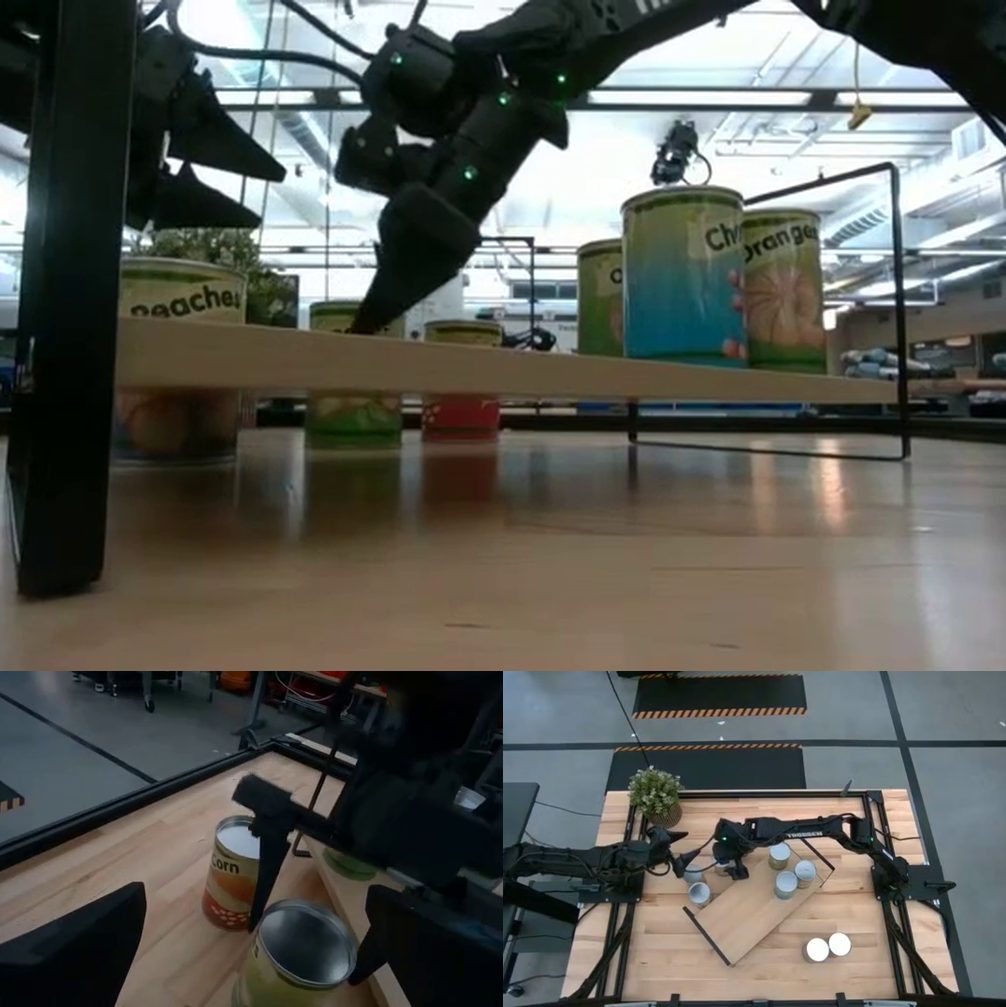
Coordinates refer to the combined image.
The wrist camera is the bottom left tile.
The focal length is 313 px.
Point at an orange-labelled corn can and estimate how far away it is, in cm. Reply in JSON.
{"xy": [238, 874], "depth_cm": 27.8}
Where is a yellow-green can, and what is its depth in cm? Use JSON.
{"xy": [302, 960], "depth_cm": 19.2}
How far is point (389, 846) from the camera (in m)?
0.143
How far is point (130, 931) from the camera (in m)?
0.092
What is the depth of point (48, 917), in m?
0.292
